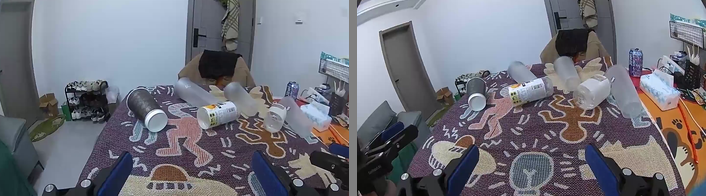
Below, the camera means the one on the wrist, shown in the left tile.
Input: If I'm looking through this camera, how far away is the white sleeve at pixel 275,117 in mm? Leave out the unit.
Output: 384
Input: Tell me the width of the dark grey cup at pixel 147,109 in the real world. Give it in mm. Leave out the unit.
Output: 74
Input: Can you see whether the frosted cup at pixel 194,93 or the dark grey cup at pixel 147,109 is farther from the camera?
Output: frosted cup
